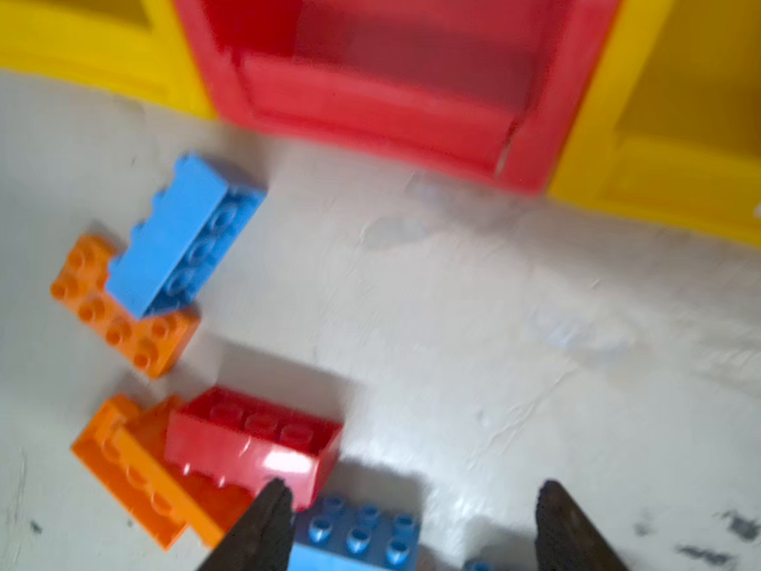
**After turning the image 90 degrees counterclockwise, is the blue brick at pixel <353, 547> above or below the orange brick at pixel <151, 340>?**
Above.

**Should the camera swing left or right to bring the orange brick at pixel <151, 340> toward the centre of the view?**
Left.

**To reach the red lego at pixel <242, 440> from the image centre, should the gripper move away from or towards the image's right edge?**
Away from.

